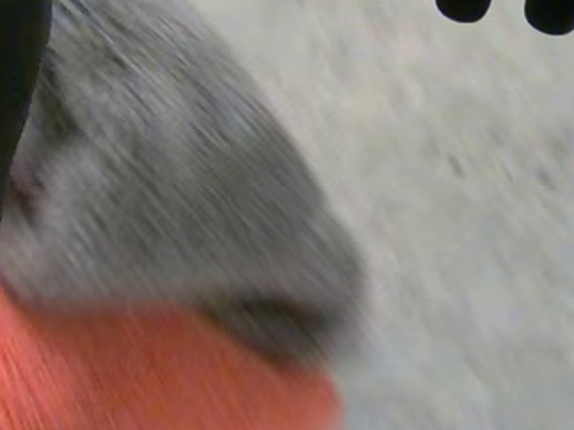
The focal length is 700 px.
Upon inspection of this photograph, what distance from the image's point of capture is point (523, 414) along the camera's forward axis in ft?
1.870

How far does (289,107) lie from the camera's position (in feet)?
1.964

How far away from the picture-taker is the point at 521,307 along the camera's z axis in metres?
0.569

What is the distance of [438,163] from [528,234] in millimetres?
95

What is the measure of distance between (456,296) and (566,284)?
9.1 cm

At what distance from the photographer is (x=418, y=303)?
1.914 feet

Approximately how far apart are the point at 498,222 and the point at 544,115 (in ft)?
0.309

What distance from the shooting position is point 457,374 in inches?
22.78

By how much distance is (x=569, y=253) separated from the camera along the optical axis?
0.562m

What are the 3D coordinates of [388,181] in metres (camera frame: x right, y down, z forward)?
(0.086, -0.028, 0.586)

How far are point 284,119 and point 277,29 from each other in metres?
0.075

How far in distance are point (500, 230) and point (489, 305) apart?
63mm

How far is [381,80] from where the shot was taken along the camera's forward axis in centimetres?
58.6

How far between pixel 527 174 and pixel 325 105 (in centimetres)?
17.7

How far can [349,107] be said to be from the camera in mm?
590

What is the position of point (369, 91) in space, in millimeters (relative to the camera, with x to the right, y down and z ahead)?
(69, -103, 587)

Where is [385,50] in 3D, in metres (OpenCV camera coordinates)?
(0.082, -0.136, 0.585)

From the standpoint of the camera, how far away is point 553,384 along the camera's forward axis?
56.6 centimetres
